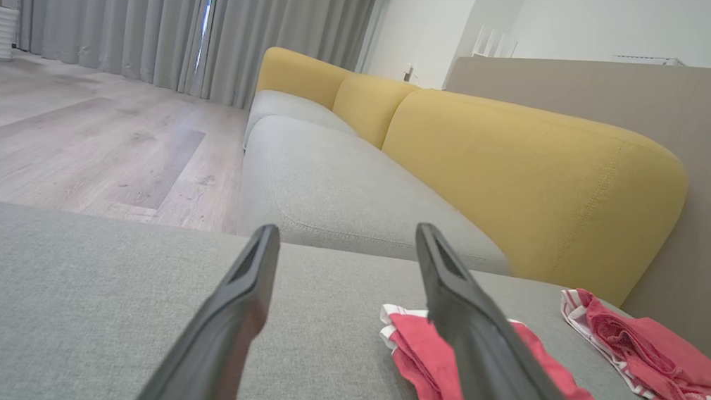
What's the distance from my viewpoint to point (86, 22)? Answer in cm. Digits only. 279
Depth of point (112, 75) from the viewer? Answer in cm. Digits only. 292
How far away from the viewer does point (54, 234) sit? Answer in cm. Digits only. 30
